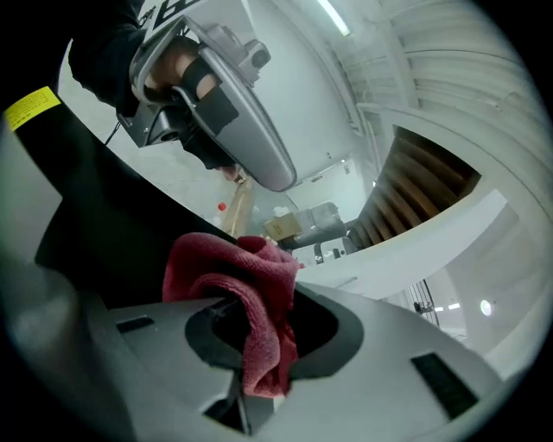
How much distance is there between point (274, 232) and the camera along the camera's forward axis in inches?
79.75

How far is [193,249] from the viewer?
8.5cm

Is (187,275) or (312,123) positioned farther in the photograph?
(312,123)

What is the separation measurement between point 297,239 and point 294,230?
29.1 cm

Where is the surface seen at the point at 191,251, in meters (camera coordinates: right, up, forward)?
(-0.061, -0.025, 0.085)

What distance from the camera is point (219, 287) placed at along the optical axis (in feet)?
0.248

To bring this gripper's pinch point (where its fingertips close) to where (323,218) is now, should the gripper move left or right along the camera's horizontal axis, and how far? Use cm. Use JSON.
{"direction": "right", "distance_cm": 81.5}

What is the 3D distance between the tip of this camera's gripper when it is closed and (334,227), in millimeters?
2129

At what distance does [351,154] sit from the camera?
2729mm

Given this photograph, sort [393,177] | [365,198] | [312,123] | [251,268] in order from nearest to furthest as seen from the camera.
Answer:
[251,268] → [393,177] → [312,123] → [365,198]

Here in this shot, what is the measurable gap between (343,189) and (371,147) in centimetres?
148.5

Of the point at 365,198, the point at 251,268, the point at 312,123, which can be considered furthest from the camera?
the point at 365,198

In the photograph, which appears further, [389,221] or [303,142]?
[303,142]

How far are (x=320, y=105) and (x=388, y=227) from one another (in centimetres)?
259.7

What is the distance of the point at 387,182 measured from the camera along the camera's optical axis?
165.9cm

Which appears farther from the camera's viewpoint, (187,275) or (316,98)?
(316,98)

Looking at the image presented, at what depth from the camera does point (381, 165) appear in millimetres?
2171

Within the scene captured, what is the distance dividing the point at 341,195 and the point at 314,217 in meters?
1.979

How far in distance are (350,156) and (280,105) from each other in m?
1.989

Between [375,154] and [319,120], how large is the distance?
1.339m

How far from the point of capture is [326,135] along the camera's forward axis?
2.491m

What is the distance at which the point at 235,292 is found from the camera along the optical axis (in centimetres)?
7.4

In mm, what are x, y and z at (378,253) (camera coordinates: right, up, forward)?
(654, -221, 676)

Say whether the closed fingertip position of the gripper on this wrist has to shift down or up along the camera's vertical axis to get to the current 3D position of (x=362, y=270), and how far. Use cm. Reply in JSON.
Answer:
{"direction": "down", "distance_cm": 30.7}

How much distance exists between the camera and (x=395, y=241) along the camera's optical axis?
64.1cm

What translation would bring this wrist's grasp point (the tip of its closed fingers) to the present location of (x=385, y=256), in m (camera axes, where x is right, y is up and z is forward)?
(0.685, -0.183, 0.530)

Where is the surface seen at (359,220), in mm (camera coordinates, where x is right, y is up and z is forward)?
(1822, -54, 2527)
